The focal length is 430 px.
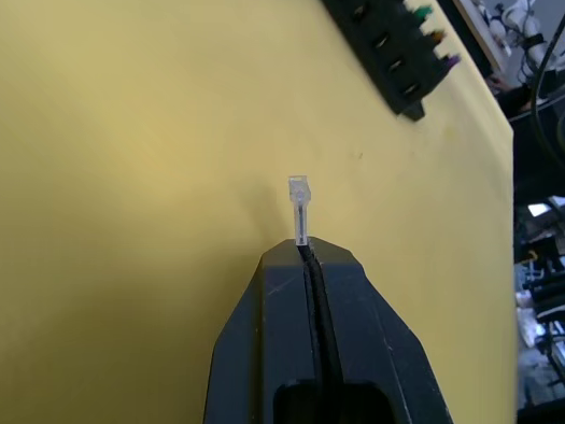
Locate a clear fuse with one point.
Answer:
[298,191]

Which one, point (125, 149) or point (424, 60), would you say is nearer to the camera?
point (125, 149)

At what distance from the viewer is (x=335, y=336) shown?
6.3 cm

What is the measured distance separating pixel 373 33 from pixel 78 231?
0.665 feet

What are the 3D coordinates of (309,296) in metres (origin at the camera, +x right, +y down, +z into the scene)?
(0.004, 0.014, 0.072)

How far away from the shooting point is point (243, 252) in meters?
0.106

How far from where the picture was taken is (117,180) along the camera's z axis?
89mm

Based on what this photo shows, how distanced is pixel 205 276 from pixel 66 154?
0.126 feet

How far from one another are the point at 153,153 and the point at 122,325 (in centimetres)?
4.1

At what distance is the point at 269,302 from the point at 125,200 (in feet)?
0.135

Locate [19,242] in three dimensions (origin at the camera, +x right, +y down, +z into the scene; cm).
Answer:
(-4.6, 0.5, 7.3)

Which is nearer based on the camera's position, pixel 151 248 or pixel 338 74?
pixel 151 248

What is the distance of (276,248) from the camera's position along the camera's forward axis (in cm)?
9.1

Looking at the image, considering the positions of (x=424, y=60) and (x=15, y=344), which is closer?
(x=15, y=344)

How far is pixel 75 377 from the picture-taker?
70mm

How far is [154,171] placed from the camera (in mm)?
97

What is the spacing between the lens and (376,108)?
234 mm

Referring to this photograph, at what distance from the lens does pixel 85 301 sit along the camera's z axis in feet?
0.248
